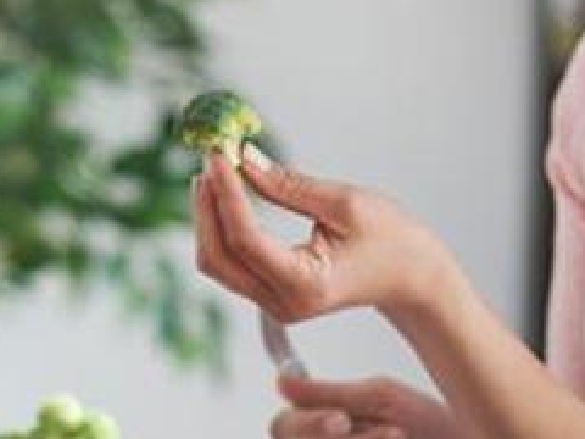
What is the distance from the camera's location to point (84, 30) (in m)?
3.37

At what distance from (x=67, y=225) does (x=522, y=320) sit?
76 cm

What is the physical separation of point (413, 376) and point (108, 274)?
0.72m

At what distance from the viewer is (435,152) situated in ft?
12.8

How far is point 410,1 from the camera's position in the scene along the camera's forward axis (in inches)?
152

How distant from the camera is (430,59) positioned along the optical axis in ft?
12.7

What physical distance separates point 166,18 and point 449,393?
5.44ft

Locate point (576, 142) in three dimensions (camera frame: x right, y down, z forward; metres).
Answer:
(0.23, -0.06, 2.17)

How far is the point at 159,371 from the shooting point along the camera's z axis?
3.84 m

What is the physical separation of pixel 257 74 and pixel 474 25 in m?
0.34

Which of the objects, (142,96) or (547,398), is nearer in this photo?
(547,398)

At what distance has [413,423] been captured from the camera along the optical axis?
2029mm

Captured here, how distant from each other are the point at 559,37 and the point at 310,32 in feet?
1.18

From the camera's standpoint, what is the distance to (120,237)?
357cm

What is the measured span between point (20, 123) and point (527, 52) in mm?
862

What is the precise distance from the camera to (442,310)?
179cm

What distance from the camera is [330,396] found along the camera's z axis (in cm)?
200

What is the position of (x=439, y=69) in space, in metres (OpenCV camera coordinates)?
(0.21, -0.22, 3.87)

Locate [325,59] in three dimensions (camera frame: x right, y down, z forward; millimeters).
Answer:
(47, -226, 3805)

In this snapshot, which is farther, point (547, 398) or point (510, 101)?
point (510, 101)
